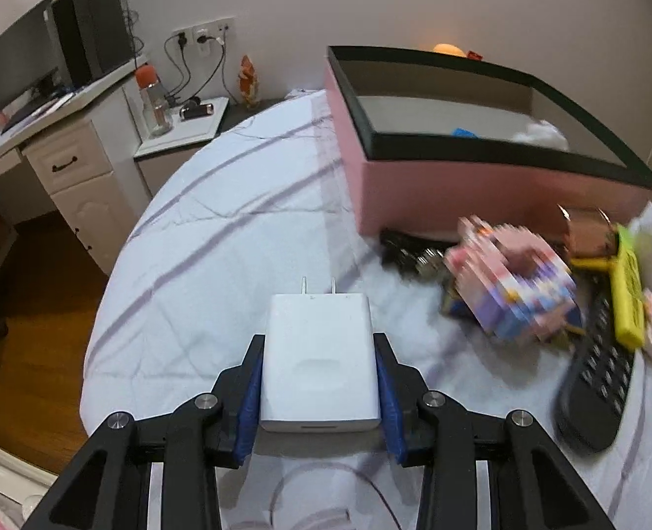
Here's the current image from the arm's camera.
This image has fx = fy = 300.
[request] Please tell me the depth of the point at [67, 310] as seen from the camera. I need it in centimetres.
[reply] About 94.7 cm from the camera.
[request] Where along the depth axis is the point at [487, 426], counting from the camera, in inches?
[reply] 2.6 in.
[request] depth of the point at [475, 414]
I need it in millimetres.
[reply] Looks like 72 mm.
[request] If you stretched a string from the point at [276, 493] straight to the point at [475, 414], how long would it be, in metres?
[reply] I'd say 0.070 m.
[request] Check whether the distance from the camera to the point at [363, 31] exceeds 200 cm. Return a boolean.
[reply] false
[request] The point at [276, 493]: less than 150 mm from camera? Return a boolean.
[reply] true
